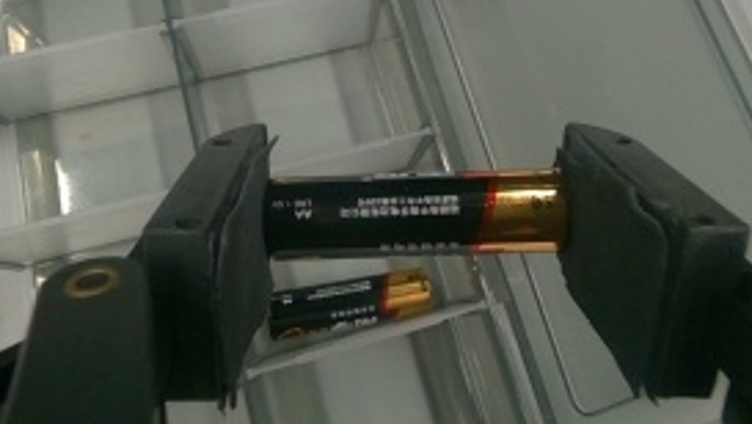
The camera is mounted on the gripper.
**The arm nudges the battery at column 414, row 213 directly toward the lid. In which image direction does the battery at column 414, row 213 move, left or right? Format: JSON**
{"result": "right"}

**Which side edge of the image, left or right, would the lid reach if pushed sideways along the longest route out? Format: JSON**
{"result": "left"}

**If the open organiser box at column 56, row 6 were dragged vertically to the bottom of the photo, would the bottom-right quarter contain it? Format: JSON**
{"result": "no"}

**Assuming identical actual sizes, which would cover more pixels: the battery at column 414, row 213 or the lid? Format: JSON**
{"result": "the battery"}

